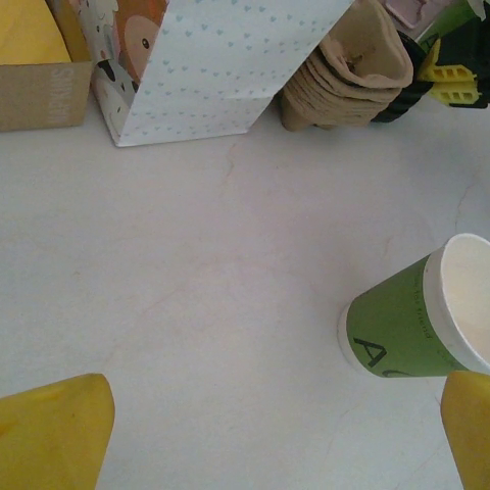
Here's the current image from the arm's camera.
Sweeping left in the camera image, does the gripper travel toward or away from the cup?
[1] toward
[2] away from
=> 2
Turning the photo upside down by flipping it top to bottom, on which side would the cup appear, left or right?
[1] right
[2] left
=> 1
